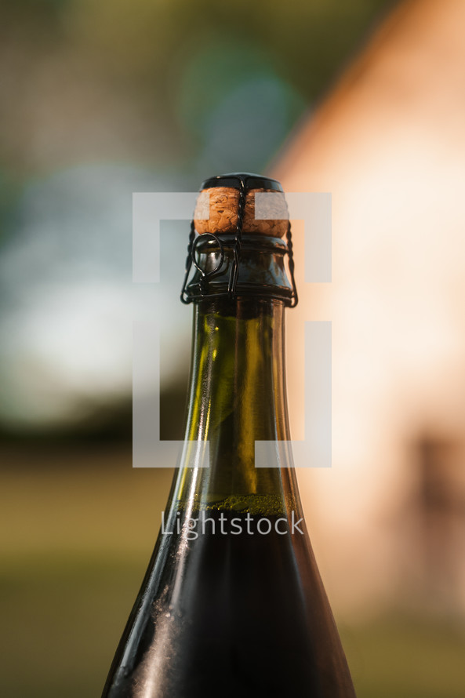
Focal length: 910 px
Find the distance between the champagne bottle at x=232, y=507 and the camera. 0.302 m
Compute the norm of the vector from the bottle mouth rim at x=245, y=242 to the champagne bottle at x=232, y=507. 0.088 m
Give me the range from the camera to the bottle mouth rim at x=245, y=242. 0.299 m
